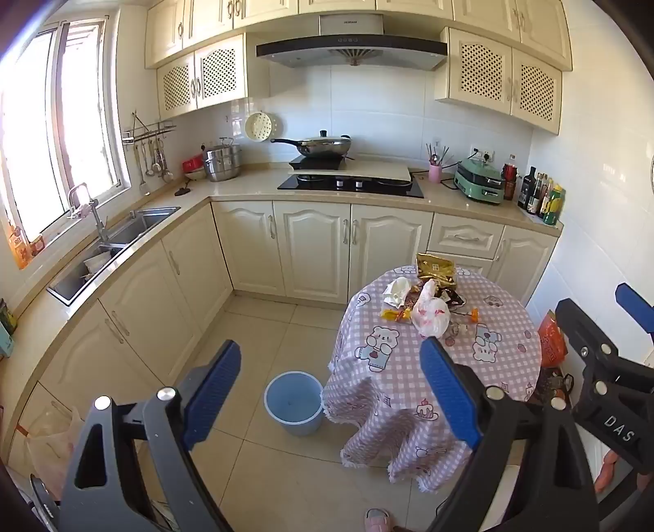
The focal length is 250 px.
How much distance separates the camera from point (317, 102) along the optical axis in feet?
4.48

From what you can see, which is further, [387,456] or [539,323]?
[539,323]

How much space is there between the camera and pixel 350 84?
125.6 centimetres

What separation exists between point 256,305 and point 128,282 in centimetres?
97.4

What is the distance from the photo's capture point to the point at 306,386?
1.03 m

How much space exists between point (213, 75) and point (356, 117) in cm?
95.7

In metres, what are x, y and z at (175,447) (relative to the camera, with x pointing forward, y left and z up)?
(0.049, 0.044, -0.050)

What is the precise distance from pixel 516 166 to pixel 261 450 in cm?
211.2

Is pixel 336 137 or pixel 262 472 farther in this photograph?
pixel 336 137

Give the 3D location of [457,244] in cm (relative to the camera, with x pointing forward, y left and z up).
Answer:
(117.5, -66.3, 15.2)

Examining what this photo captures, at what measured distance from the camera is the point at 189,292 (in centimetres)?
121.0

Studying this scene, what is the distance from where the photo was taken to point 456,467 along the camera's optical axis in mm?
406

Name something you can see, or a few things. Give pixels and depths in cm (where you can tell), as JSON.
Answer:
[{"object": "small round table", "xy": [494, 359], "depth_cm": 50.7}, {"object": "orange bag", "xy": [552, 340]}, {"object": "knotted white plastic bag", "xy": [429, 315], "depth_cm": 58.0}, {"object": "sink", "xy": [118, 241]}, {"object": "gold foil packet", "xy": [435, 268], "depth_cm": 70.0}, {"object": "wok", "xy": [323, 147], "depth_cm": 123.0}]

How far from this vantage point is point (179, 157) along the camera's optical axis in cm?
153.4

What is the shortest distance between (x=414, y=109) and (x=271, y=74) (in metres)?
0.98

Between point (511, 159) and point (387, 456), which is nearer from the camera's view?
point (387, 456)

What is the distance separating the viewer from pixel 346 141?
4.149ft

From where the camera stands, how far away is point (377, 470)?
2.717 ft
